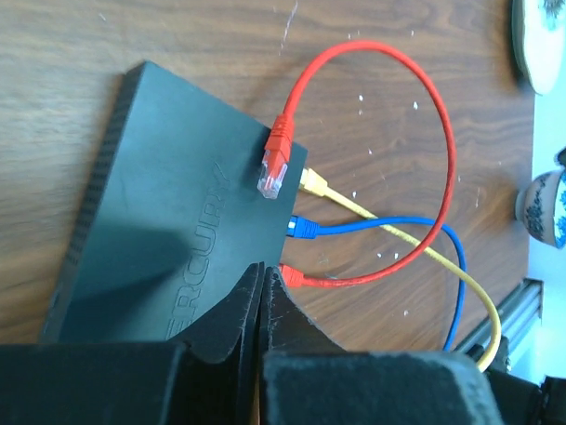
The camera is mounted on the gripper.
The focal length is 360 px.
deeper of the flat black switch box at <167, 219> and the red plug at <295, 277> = the red plug
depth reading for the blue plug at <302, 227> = 224 millimetres
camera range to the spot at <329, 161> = 259 millimetres
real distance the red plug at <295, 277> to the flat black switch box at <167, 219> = 98 millimetres
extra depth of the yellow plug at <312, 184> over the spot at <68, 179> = 77 millimetres
